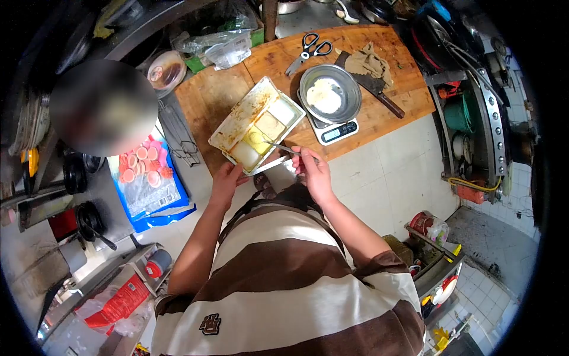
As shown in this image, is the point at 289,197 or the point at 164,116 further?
the point at 289,197

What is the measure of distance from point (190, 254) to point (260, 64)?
523 millimetres

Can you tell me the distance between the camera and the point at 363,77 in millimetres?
436

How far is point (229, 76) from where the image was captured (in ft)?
1.480

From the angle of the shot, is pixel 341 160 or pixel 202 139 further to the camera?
pixel 341 160

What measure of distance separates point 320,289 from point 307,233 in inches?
4.79

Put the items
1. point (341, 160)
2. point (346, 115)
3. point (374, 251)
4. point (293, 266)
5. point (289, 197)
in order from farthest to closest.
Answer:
1. point (341, 160)
2. point (289, 197)
3. point (346, 115)
4. point (374, 251)
5. point (293, 266)

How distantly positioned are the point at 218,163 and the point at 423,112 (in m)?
0.757

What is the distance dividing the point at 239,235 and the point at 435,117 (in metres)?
1.979

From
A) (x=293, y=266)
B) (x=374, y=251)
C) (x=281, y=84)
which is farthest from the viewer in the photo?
(x=281, y=84)

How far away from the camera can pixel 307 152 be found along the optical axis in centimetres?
36.8

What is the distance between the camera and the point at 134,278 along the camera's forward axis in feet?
3.114

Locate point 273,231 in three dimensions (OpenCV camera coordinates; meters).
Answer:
(0.010, 0.081, 0.320)

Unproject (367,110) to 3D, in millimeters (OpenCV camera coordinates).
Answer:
(306, -235, 465)

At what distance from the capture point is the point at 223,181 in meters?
0.411

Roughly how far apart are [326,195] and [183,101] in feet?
1.539

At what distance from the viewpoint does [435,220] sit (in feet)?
3.331

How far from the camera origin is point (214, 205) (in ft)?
1.298

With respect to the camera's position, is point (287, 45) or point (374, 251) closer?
point (374, 251)

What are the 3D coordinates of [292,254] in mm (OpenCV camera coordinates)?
(39, 111, 282)

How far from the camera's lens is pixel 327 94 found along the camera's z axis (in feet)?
1.418

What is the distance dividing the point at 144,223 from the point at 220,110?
0.486 m

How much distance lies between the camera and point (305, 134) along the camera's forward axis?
0.480 meters
